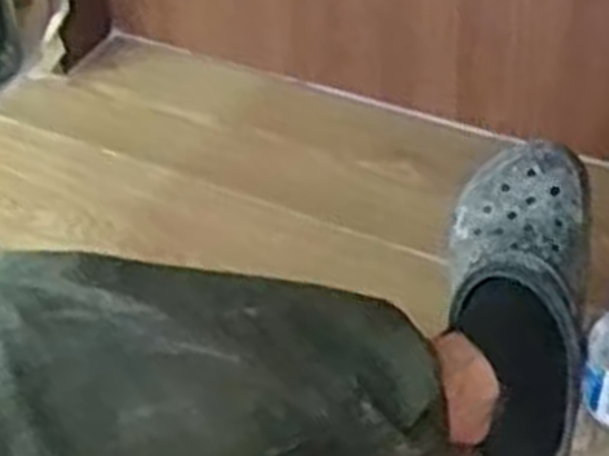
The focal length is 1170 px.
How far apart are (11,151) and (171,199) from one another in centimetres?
18.7

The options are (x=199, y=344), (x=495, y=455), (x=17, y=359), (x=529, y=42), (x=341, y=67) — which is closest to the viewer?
(x=17, y=359)

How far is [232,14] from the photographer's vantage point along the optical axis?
3.900 feet

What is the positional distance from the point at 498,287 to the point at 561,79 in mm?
315

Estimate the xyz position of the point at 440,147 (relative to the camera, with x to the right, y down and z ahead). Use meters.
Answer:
(0.130, -0.078, 1.126)

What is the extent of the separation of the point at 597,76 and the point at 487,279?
1.022 ft

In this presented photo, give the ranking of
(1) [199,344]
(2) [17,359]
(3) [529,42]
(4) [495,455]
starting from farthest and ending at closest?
(3) [529,42], (4) [495,455], (1) [199,344], (2) [17,359]

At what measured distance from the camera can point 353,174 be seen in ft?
3.649

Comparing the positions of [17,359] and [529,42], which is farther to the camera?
[529,42]

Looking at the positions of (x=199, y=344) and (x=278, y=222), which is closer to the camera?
(x=199, y=344)

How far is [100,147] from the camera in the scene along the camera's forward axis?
115.2 centimetres

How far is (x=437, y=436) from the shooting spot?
0.759m

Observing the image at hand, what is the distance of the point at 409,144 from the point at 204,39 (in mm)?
254

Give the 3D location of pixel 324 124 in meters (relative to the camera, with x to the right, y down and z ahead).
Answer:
(0.020, -0.103, 1.155)

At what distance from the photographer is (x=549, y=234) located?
0.848 meters

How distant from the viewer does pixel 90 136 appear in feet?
3.863

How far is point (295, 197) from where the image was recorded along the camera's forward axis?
1094mm

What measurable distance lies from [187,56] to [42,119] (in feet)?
0.541

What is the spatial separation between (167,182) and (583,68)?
0.401 meters

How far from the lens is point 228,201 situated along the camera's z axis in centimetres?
110.6

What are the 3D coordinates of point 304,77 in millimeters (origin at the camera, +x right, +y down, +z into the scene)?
(0, -154, 1202)

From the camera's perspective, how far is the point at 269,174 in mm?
1113

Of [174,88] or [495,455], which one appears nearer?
[495,455]
